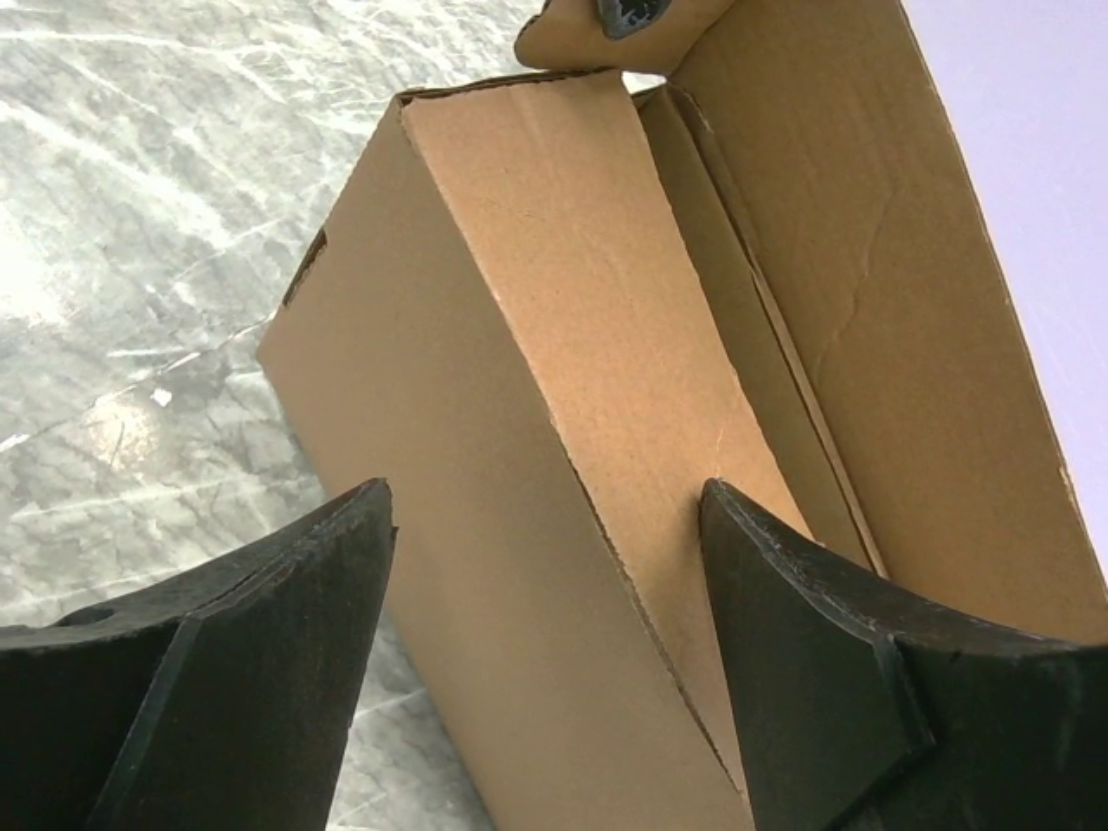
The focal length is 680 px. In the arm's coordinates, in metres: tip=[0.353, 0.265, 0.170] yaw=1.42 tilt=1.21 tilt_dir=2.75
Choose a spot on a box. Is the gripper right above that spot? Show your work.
Box: pixel (575, 302)
Where the gripper would land: (542, 496)
Offset right in the picture ≈ -0.007 m (measured parallel to the ground, though from here the point appears right of the landing spot)
Offset up in the picture ≈ 0.034 m
Picture right, in the arm's axes = (cos(yaw), sin(yaw)) = (cos(1.42), sin(1.42)) = (0.150, 0.989)
Picture up, in the arm's axes = (-sin(yaw), cos(yaw)) = (-0.989, 0.150)
Move = offset right × picture right + offset up × picture up = -0.007 × (0.150, 0.989) + 0.034 × (-0.989, 0.150) = (-0.035, -0.002) m
Target = tip + move = (0.353, 0.265) + (-0.035, -0.002) = (0.318, 0.263) m
Distance to move = √((-0.035)² + (-0.002)²) = 0.035 m
Lined up (within 0.02 m)? 0.035 ≥ 0.02, so no
